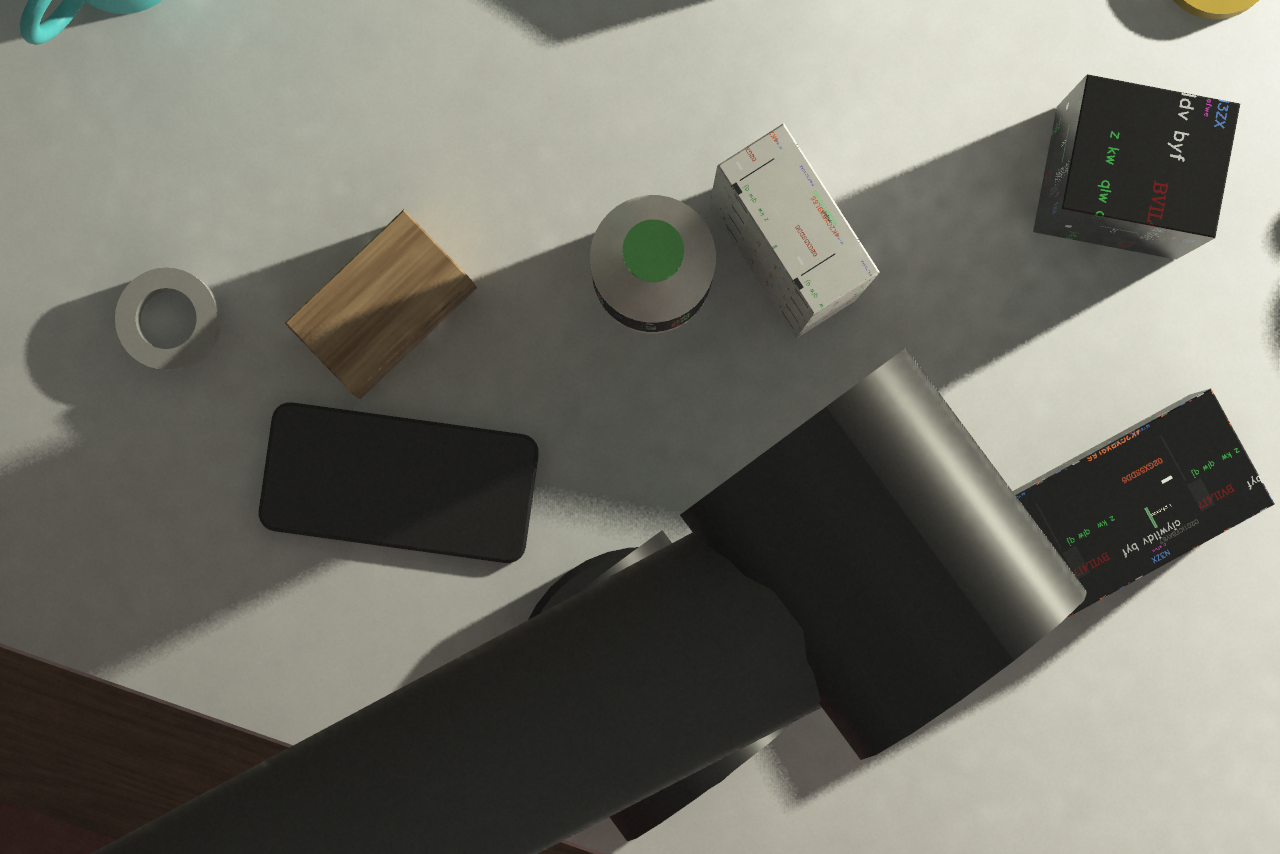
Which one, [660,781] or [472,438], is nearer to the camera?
[660,781]

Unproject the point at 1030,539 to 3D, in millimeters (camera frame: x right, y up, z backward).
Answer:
(140, -40, -1296)

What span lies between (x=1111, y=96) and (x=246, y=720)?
0.56 metres

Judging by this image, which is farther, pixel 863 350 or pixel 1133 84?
pixel 863 350

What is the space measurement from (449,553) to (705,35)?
0.31 m

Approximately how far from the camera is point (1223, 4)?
1.90m

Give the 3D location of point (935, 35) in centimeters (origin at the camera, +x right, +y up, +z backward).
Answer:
(15.7, 20.8, -191.8)

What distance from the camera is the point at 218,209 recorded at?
1915 millimetres

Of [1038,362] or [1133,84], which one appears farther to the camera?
[1038,362]

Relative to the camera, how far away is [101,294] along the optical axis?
191.3 centimetres

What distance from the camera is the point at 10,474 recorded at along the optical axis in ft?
6.26

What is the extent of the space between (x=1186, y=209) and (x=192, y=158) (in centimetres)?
52.5

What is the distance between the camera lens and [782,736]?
1.91 meters

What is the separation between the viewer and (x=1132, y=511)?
1.83 metres

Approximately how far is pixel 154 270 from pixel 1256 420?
0.58m

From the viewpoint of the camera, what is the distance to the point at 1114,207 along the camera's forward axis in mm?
1783

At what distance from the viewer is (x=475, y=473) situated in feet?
6.24
